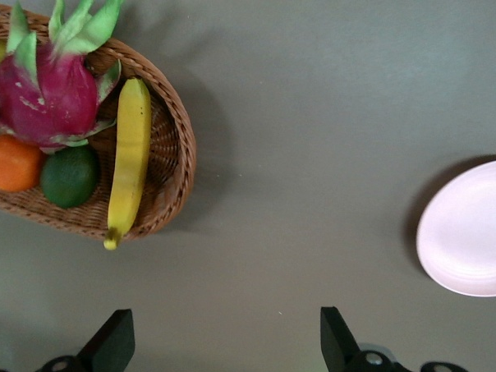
Input: If a printed copy of the photo were rotated by 180 degrees twice, where would the plate at (462, 237) be, left or right?
Output: right
Input: After a quarter turn to the left, which edge would the banana at (134, 115) be closer to, the top or bottom?
Output: bottom
